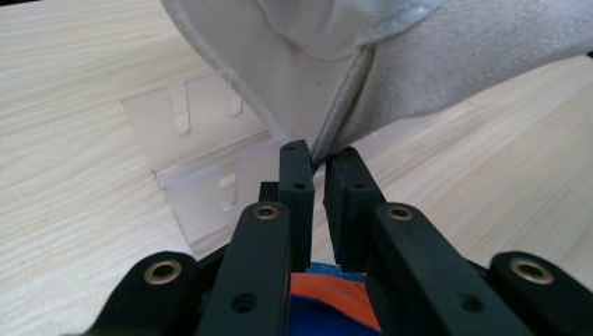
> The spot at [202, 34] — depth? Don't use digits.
seventeen centimetres
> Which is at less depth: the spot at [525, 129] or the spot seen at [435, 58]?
the spot seen at [435, 58]
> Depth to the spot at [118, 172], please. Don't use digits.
twenty-one centimetres
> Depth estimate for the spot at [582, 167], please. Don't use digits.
twenty-seven centimetres
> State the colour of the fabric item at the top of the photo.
The fabric item is light grey.
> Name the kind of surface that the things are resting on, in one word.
Table
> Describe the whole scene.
A black two-fingered gripper reaches over a pale wood-grain surface, with its tips at the corner of a grey fabric item. A clear plastic piece with slots lies behind it, and something orange and blue is partly visible at the bottom.
